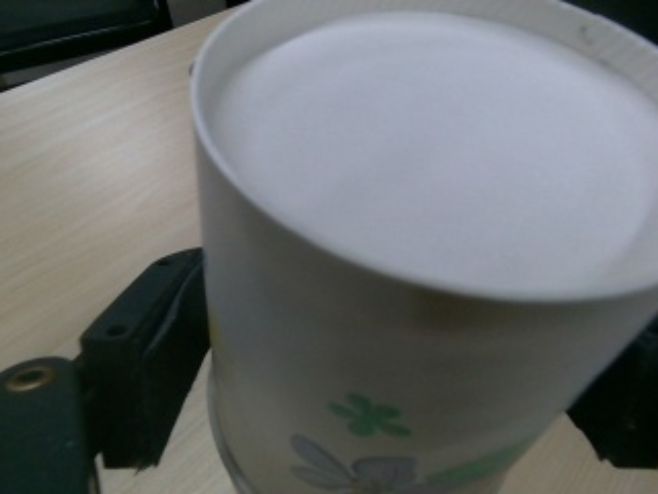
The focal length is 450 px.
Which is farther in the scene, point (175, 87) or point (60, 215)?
point (175, 87)

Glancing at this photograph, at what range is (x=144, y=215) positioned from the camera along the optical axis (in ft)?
0.877

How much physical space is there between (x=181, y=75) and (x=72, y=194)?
0.482 feet

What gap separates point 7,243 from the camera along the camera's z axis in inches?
9.73

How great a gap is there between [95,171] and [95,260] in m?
0.075

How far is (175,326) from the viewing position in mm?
76

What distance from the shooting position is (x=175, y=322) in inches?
2.98

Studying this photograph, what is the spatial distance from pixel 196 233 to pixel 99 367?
0.202 meters

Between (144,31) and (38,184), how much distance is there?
32.40 inches

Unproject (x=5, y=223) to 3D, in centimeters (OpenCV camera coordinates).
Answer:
(-19.1, -1.4, 25.6)

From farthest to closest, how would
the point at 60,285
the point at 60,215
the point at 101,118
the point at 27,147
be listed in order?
the point at 101,118 → the point at 27,147 → the point at 60,215 → the point at 60,285

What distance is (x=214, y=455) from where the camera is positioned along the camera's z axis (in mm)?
187

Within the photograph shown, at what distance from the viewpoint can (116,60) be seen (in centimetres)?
37.2

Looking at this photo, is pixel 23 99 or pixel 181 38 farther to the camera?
pixel 181 38

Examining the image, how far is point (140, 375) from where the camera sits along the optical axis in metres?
0.067

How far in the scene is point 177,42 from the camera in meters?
0.396

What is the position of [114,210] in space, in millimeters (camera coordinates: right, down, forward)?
(-131, -22, 268)

